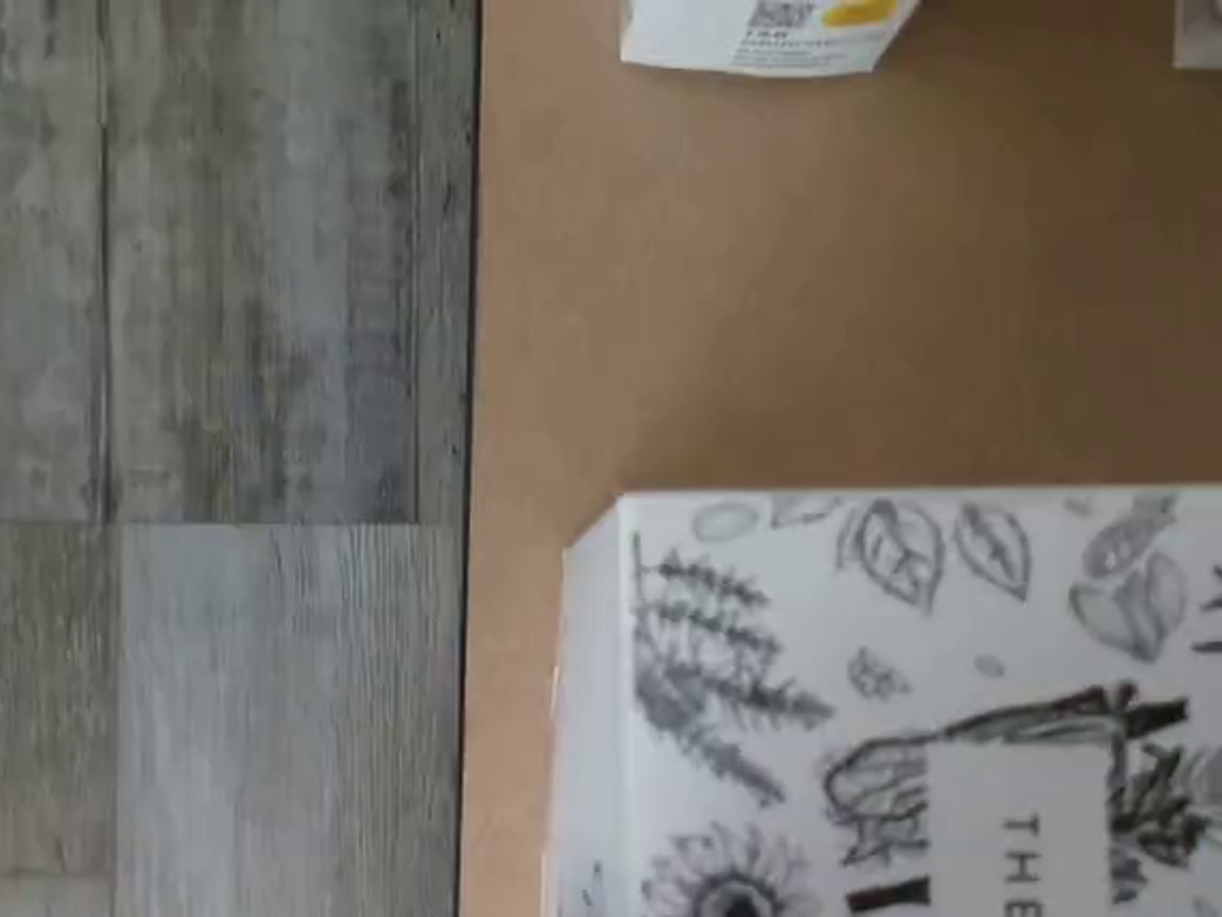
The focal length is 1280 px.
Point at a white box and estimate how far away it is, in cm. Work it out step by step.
Pixel: (748, 37)
Edge pixels: (622, 38), (891, 38)
Apparent span = 891 - 622 = 269 px
True span ≈ 5.7 cm
Depth = focal length · true span / apparent span = 1280 · 5.7 / 269 = 27.1 cm
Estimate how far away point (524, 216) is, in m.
0.293
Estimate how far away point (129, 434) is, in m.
0.359
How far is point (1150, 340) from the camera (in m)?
0.295
